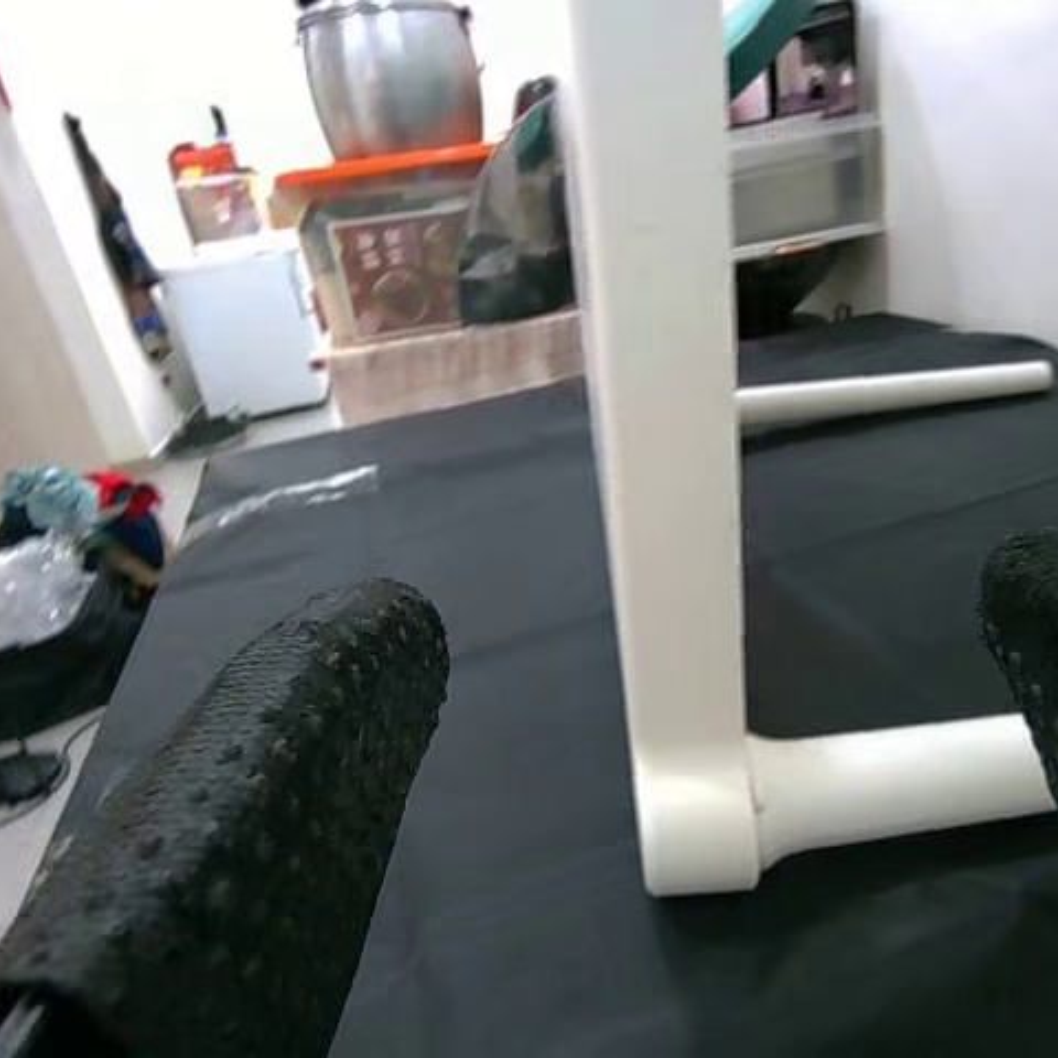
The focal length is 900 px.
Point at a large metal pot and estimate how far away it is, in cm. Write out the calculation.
Location: (391, 65)
Endpoints: (310, 82), (474, 62)
Apparent size = sqrt((474 - 310)**2 + (82 - 62)**2) = 165 px
Real size ~ 24.9 cm
Depth = focal length * real size / apparent size = 900 * 24.9 / 165 = 135.8 cm
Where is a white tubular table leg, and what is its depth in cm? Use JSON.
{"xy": [1037, 380], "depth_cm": 77.1}
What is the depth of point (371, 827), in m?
0.078
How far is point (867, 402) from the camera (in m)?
0.757
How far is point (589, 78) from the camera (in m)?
0.191
